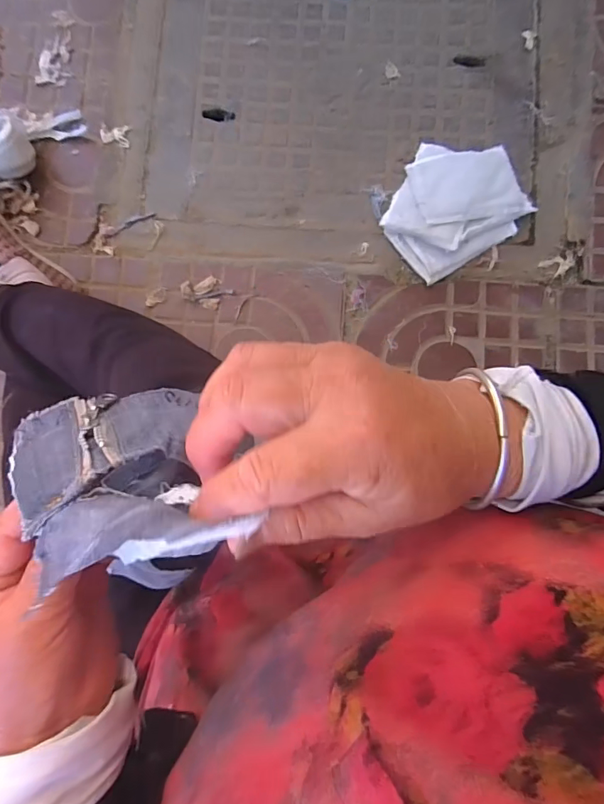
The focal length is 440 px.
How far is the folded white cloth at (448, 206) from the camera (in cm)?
67.4
